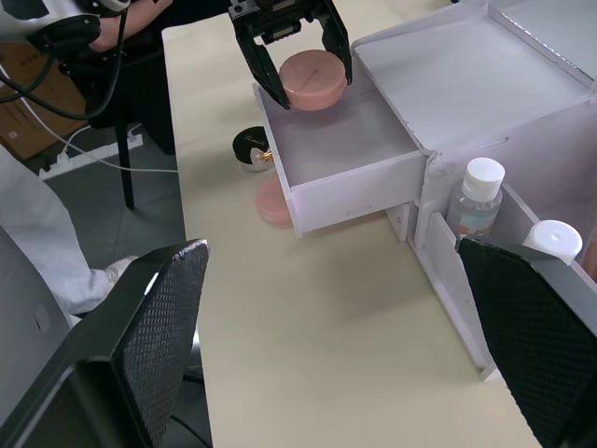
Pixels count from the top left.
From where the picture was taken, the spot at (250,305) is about 322 mm away.
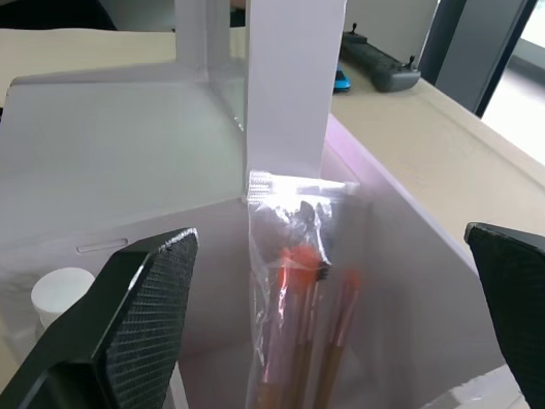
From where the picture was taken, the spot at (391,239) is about 209 mm away.
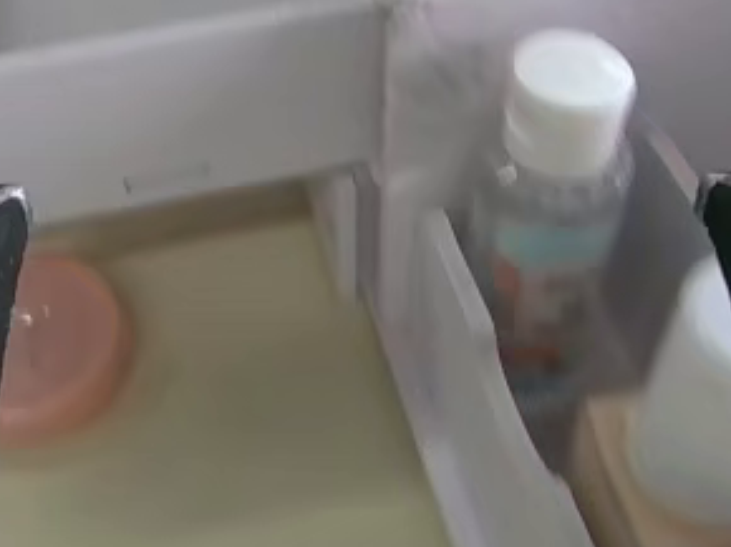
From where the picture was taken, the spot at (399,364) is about 273 mm away.
